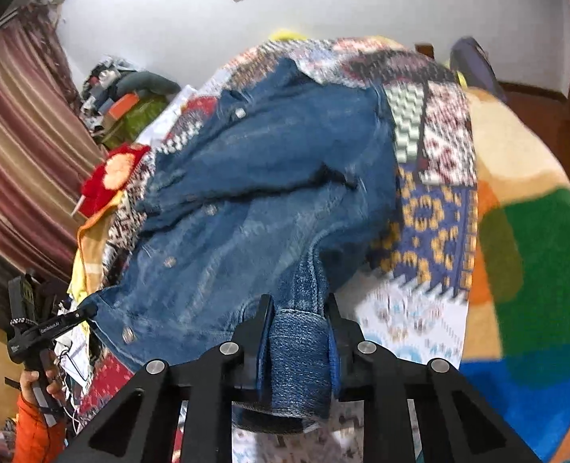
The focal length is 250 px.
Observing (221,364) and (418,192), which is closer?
(221,364)

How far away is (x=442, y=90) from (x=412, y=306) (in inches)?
14.41

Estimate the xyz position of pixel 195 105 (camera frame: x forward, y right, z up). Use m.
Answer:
(0.661, -0.284, 0.394)

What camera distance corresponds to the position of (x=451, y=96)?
10.95 inches

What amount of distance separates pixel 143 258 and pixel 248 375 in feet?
1.141

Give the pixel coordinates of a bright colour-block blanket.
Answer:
(534, 267)

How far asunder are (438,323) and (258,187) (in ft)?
0.801

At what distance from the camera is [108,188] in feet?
2.045

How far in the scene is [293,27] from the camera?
1100 millimetres

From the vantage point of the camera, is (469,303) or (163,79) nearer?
(469,303)

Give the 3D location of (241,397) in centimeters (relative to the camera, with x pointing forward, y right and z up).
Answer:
(6.3, -1.4, -5.2)

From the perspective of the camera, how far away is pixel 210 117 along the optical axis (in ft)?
1.526

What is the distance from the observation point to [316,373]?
0.268 ft

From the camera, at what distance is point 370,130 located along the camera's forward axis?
27.0cm

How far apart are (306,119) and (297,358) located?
12.45 inches

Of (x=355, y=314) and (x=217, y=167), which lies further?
(x=217, y=167)

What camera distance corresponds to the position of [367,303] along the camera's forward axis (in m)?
0.173

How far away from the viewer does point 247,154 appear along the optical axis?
0.334 metres
